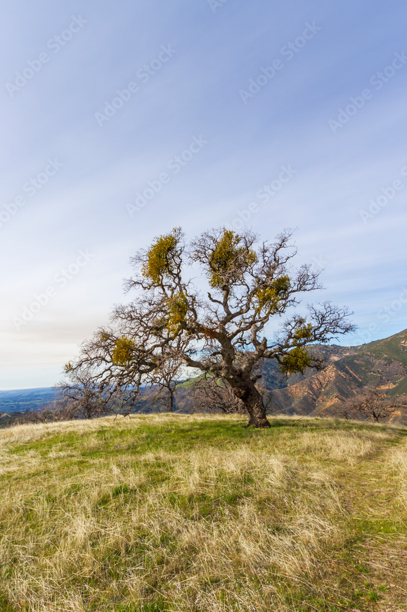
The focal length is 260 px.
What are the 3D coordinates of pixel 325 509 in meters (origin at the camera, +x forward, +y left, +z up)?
(4.83, -2.35, -3.93)

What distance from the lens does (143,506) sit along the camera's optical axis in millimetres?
5216

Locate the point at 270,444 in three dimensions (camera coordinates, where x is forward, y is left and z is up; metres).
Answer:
(10.27, -2.68, -5.63)

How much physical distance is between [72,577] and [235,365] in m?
12.3

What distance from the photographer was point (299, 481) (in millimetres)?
6127

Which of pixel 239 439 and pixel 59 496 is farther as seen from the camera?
pixel 239 439

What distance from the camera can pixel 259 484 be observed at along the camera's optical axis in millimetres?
5999

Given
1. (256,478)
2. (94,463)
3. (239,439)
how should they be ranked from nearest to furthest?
(256,478) < (94,463) < (239,439)

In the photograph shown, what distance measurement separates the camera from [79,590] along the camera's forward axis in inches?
126

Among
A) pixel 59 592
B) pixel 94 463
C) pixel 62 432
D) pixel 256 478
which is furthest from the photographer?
pixel 62 432

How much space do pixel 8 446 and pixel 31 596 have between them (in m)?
11.9

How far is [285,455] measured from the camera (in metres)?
8.47

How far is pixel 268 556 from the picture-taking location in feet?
11.9

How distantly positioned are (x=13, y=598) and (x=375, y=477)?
7576 millimetres

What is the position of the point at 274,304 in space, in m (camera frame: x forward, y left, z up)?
(13.75, -3.69, -0.04)

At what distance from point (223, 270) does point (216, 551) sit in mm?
11906

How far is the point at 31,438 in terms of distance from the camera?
43.7ft

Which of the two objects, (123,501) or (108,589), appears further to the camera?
(123,501)

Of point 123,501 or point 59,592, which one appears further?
point 123,501

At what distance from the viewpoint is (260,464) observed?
740 cm

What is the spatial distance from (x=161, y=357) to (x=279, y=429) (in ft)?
24.2

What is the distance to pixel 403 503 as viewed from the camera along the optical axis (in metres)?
4.87

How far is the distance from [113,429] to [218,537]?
11622 millimetres
